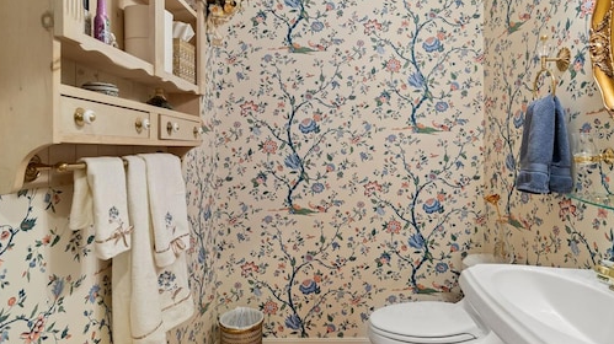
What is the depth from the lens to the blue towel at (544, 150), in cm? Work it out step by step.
Edge pixels: (548, 94), (548, 193)
Real size parallel to the image plane ≈ 35.8 cm
Size in pixels = 193 − 94 = 99 px
Focal length ≈ 350 px
Depth = focal length × real size / size in pixels = 350 × 35.8 / 99 = 126.6 cm
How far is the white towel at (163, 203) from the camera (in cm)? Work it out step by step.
Edge pixels: (156, 152), (173, 262)
Real size parallel to the image plane ≈ 34.4 cm
Size in pixels = √((173 − 156)² + (262 − 152)²) = 111 px
Depth = focal length × real size / size in pixels = 350 × 34.4 / 111 = 108.5 cm
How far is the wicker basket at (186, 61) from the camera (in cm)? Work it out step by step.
Edge pixels: (185, 41), (184, 79)
Real size parallel to the image plane ≈ 14.0 cm
Size in pixels = √((185 − 184)² + (79 − 41)²) = 38 px
Depth = focal length × real size / size in pixels = 350 × 14.0 / 38 = 128.9 cm
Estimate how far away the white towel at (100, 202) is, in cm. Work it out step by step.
Edge pixels: (95, 157), (103, 259)
Real size parallel to the image plane ≈ 24.3 cm
Size in pixels = √((103 − 95)² + (259 − 157)²) = 102 px
Depth = focal length × real size / size in pixels = 350 × 24.3 / 102 = 83.4 cm
